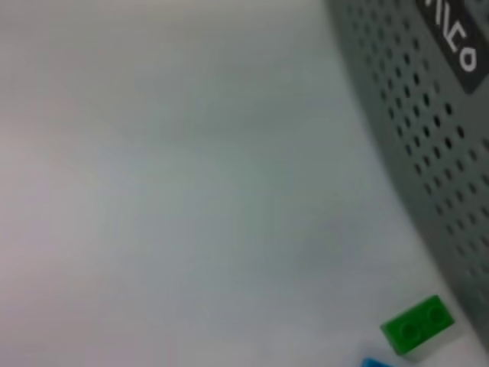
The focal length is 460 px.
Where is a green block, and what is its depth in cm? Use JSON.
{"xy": [406, 332], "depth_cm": 22.6}
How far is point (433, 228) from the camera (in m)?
0.225
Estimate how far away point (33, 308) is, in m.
0.229
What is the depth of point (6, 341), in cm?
22.3
